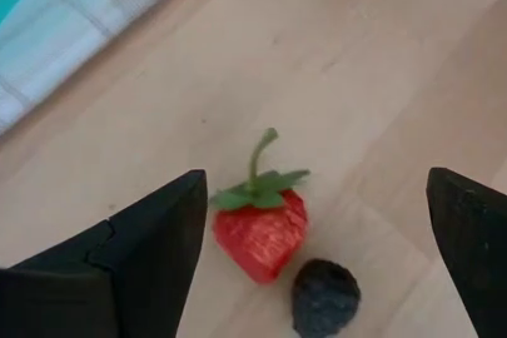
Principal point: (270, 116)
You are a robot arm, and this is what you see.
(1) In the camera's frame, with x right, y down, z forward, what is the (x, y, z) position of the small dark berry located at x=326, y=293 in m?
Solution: (0.019, 0.060, 0.137)
